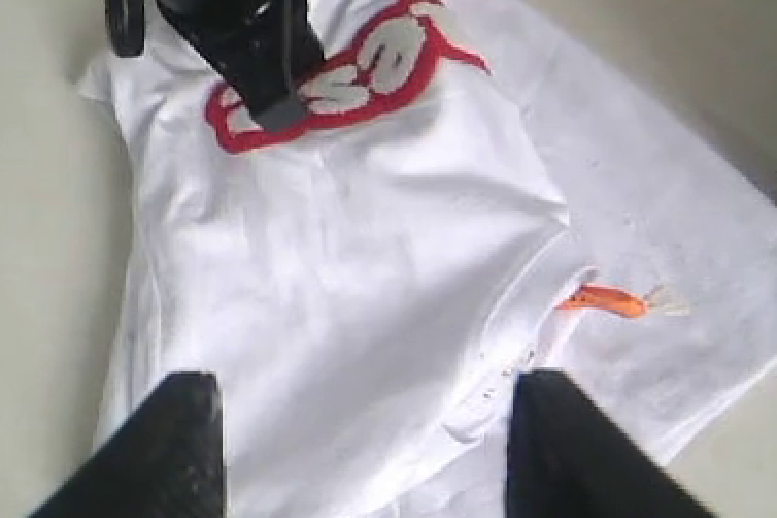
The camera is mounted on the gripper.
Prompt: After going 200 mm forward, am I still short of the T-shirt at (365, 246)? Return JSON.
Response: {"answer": true}

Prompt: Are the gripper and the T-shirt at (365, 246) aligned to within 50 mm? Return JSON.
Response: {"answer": false}

